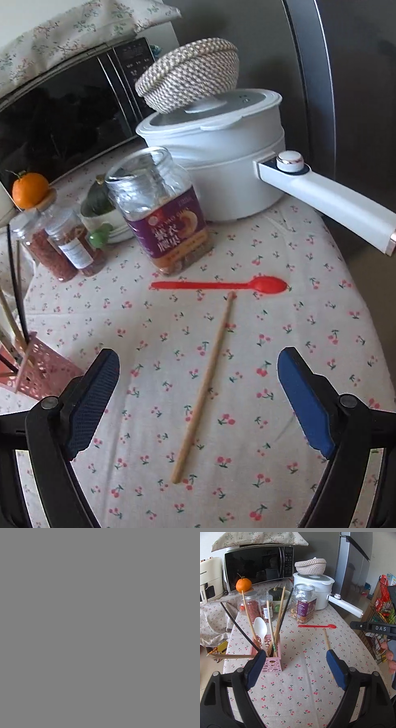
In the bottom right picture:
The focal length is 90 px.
Q: Distance of the labelled nut jar @ (304, 604) from the lens?
Options: 9.1 cm | 18.0 cm | 35.6 cm | 4.6 cm
A: 35.6 cm
Q: Checking: how far is the microwave @ (257, 565) from my camera right now?
Options: 40.7 cm | 25.1 cm
A: 40.7 cm
Q: How far apart, point to point, are the red spoon @ (317, 626) and the labelled nut jar @ (304, 604)?
Options: 8.3 cm | 19.0 cm | 12.6 cm | 5.5 cm
A: 12.6 cm
